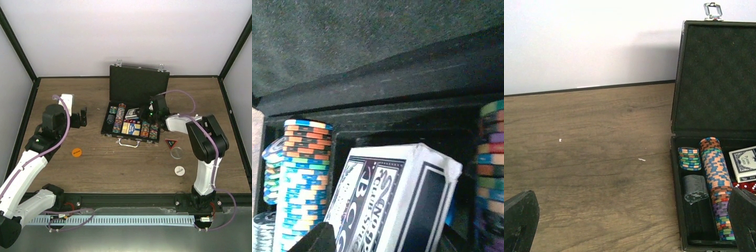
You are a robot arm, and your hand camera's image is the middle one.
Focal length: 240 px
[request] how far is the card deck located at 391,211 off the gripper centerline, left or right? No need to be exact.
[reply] 3 mm to the right.
